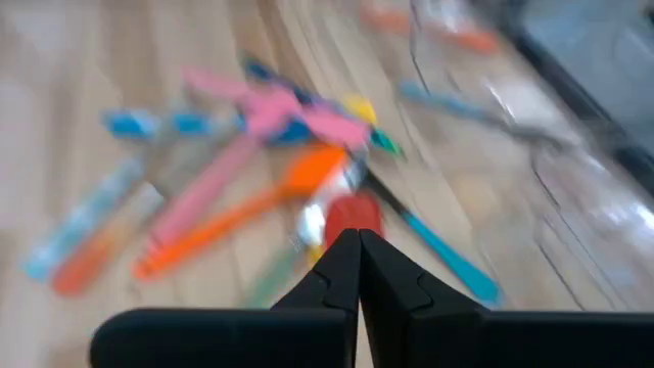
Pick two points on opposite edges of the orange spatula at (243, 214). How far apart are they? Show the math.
Real span ≈ 20.1 cm
Edge pixels: (146, 278), (343, 150)
Span in pixels = √((343 - 146)² + (278 - 150)²) = 235 px
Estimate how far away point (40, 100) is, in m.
0.341
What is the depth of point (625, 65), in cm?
38.4
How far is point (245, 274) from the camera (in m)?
0.269
